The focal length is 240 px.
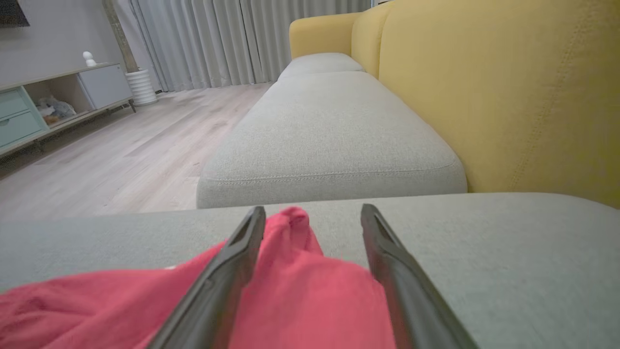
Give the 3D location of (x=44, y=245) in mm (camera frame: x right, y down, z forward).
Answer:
(-336, 66, 286)

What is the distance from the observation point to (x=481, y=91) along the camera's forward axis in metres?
0.44

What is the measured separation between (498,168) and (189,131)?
193.1cm

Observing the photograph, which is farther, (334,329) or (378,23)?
(378,23)

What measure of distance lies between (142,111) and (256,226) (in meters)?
3.15

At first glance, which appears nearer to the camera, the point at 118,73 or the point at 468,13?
the point at 468,13

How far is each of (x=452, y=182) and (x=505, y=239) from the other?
240mm

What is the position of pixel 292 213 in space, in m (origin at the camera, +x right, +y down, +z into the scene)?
(-0.014, 0.015, 0.180)

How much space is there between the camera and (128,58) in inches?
100.89

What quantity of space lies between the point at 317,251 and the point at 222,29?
3.65 meters

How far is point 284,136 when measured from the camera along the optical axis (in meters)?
0.54

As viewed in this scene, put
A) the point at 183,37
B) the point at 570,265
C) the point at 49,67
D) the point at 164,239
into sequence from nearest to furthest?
the point at 570,265
the point at 164,239
the point at 49,67
the point at 183,37

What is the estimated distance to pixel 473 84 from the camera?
0.46 meters

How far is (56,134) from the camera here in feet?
7.04

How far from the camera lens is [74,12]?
82.86 inches

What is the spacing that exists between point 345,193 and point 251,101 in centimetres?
228.3

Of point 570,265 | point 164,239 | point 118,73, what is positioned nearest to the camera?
point 570,265

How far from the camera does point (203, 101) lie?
262.9 centimetres

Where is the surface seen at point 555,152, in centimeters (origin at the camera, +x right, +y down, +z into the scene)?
(37.5, -6.4, 35.1)

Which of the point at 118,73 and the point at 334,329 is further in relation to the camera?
the point at 118,73

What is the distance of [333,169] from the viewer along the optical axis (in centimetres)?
45.6

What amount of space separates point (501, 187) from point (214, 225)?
481 mm

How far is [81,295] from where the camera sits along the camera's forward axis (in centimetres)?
15.3
